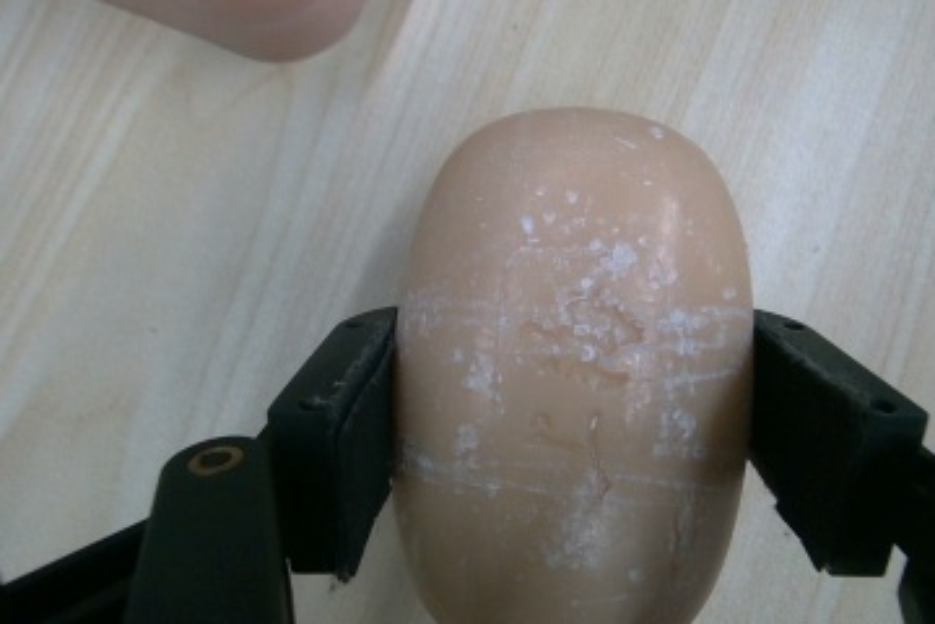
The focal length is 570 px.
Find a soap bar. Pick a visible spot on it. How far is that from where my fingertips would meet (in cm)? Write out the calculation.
Where the fingertips would meet: at (565, 349), depth ≈ 11.4 cm
Soap bar: at (575, 315), depth ≈ 7.4 cm
Forward = object depth - fingertip depth = 7.4 - 11.4 = -4.0 cm
Right of the fingertips ≈ -0.2 cm
Down from the fingertips ≈ -0.7 cm
Distance = √(forward² + right² + down²) = √((-4.0)² + (-0.2)² + (-0.7)²) = 4.1 cm
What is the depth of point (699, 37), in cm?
13.1
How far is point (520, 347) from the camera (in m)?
0.07
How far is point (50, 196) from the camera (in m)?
0.12
